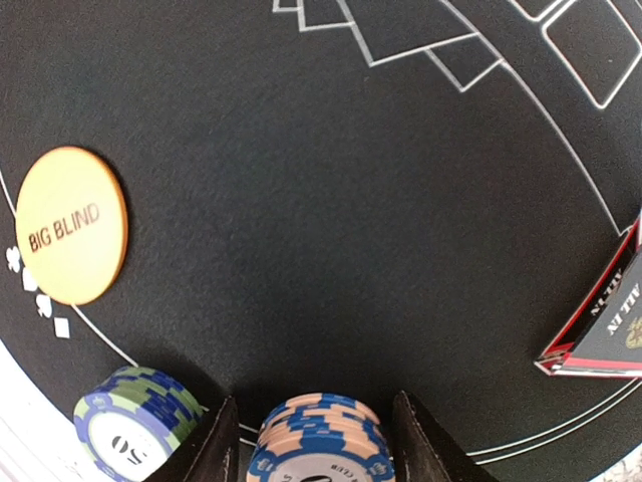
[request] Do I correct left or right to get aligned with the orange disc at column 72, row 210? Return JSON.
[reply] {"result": "left"}
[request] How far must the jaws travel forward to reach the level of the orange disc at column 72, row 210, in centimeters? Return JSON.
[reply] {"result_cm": 2.1}
